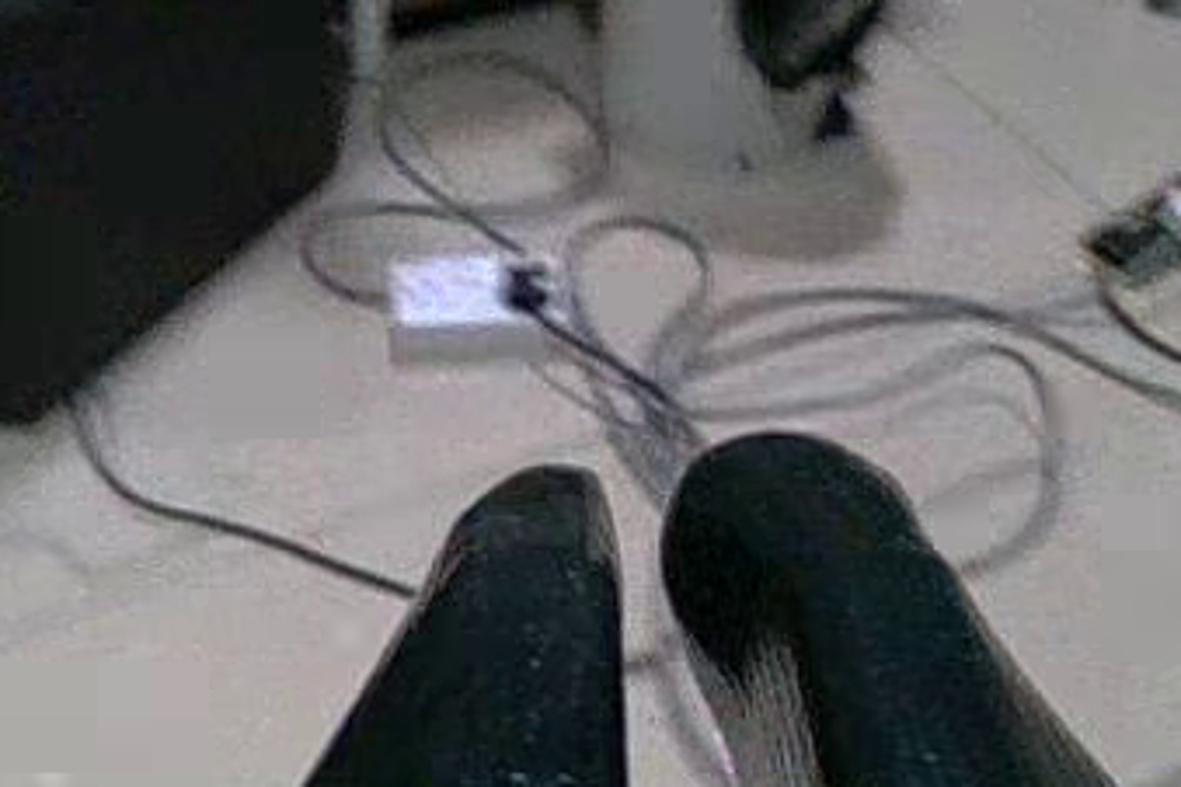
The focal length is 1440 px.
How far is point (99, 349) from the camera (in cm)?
106.9
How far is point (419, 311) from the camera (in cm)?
110.8
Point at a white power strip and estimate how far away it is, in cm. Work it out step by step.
Position in the image: (454, 304)
Opposite edges: (392, 310), (559, 306)
Span in the image = √((559 − 392)² + (310 − 306)²) = 167 px
True span ≈ 13.0 cm
Depth = focal length × true span ÷ span in the image = 1440 × 13.0 ÷ 167 = 112.1 cm
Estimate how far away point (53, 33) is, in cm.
89.9
